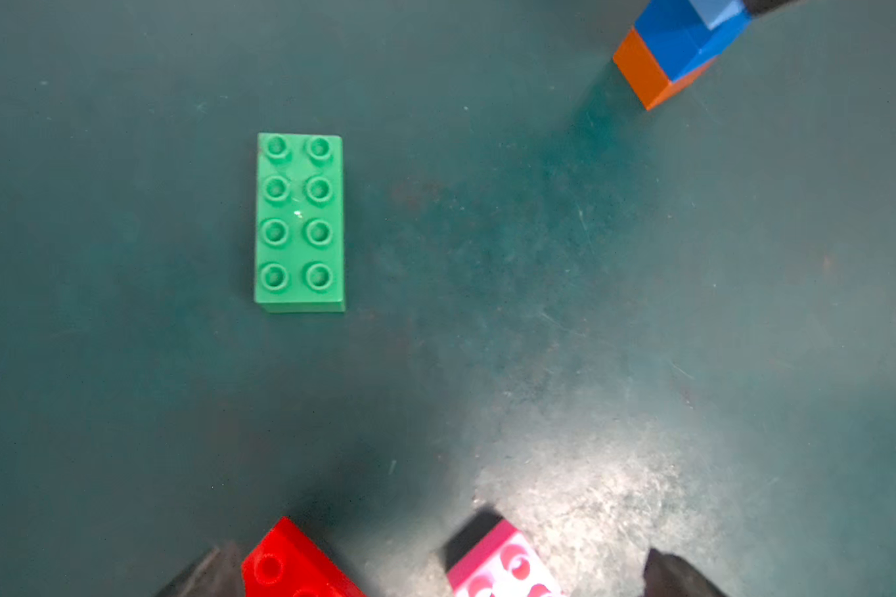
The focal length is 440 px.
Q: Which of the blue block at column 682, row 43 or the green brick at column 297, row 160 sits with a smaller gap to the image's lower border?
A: The green brick.
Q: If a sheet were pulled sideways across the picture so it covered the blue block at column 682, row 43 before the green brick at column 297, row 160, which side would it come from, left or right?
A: Right.
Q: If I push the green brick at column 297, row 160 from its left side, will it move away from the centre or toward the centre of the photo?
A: Toward the centre.
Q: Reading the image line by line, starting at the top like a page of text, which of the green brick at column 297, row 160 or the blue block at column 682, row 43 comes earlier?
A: The blue block.
